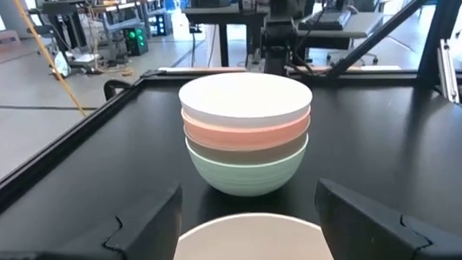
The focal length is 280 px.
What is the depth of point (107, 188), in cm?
40.4
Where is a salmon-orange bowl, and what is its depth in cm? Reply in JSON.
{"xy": [228, 138], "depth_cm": 28.1}
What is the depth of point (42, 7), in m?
4.211
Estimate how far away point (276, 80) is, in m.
0.350
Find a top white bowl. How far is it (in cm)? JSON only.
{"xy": [242, 100], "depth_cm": 36.3}
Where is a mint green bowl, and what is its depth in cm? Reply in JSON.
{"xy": [246, 181], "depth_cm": 30.5}
